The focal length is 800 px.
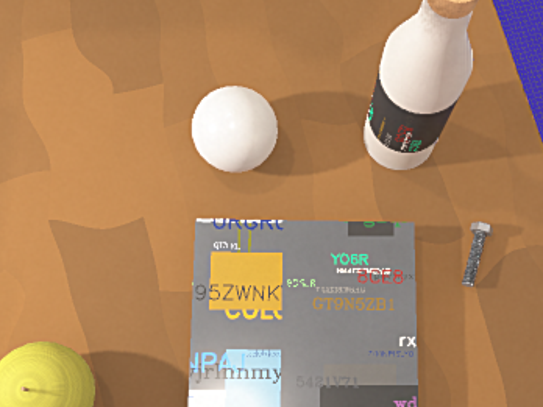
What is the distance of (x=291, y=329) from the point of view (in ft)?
1.961

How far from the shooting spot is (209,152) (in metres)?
0.614

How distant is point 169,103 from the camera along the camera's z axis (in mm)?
678

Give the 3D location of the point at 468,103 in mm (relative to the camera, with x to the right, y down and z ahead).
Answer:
(167, -84, 674)

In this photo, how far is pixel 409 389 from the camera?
1.912 feet

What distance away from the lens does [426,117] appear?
0.554 m

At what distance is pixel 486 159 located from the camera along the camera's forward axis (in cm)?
65.9

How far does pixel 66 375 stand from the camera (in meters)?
0.554

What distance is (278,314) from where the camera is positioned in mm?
601

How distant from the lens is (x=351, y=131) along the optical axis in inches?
26.30
